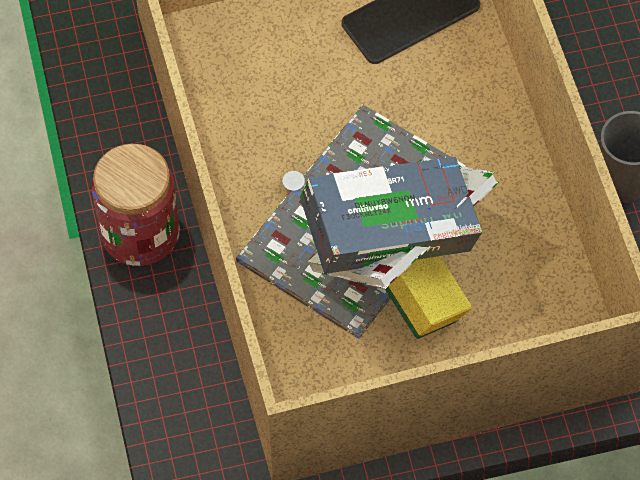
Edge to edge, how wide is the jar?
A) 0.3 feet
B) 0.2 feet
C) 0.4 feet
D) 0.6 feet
A)
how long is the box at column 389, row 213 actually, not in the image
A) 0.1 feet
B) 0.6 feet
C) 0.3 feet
B)
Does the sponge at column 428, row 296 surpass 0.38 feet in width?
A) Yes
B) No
B)
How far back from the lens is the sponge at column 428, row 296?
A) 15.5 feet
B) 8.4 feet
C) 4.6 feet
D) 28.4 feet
B)
